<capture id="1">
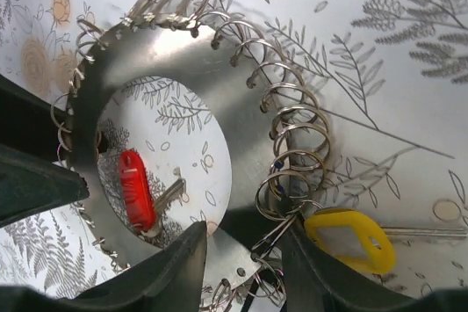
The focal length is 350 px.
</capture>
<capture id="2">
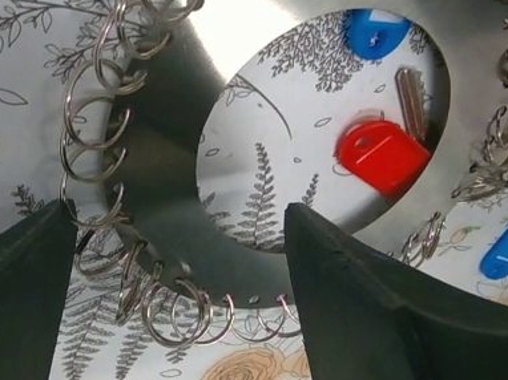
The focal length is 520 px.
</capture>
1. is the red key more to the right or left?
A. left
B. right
B
